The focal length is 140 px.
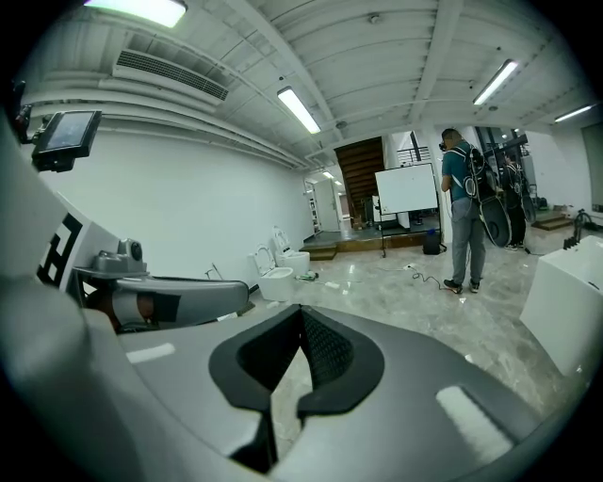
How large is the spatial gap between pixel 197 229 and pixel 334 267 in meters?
2.324

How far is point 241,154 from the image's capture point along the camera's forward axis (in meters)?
2.306

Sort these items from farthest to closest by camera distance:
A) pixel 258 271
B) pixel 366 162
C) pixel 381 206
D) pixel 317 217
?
pixel 317 217
pixel 366 162
pixel 381 206
pixel 258 271

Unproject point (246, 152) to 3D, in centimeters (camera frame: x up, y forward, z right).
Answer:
(159.5, 240.9, -106.4)

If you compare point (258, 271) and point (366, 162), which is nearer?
point (258, 271)

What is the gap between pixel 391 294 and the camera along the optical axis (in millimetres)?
1453

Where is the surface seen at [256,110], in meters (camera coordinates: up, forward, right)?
(1.908, 1.699, -0.686)

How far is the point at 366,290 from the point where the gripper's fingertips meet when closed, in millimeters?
1891

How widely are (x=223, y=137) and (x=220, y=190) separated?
36.58 inches

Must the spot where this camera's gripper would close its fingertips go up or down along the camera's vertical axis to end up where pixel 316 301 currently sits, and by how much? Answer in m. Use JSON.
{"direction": "down", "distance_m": 0.774}

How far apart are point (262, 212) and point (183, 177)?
150.6cm

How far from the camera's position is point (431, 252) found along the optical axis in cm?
205.5

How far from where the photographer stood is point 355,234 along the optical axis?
3.798 m

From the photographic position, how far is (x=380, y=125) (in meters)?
2.451

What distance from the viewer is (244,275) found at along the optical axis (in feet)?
7.108

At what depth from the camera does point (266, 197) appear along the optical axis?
9.321 feet

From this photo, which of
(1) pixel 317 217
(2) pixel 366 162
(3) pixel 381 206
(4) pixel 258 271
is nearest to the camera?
(4) pixel 258 271

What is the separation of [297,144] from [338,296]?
10.845ft

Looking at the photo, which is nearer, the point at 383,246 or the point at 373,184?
the point at 383,246

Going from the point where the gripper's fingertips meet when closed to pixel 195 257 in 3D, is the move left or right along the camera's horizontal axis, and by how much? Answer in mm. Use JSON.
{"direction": "left", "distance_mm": 1307}

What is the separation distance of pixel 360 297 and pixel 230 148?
2.863 m

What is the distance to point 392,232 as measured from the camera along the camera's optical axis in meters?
2.995

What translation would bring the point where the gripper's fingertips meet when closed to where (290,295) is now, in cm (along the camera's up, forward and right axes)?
(-76.1, 177.1, -14.9)

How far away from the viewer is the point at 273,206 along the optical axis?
3.048 m

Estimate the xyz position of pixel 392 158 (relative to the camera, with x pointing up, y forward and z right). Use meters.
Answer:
(1.850, 2.825, 2.153)

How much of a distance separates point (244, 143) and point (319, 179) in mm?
3813

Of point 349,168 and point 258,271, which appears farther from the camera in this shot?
point 349,168
